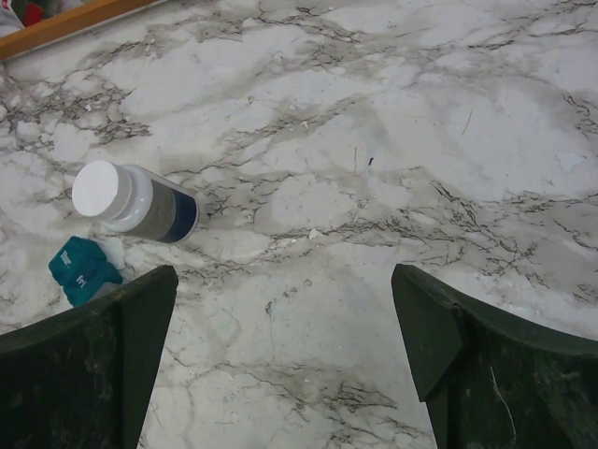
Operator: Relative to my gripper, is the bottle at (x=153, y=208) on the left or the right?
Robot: left
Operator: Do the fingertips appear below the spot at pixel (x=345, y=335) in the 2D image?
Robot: no
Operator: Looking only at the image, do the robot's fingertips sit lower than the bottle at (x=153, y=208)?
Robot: yes
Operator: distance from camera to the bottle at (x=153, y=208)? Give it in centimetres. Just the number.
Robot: 25.8
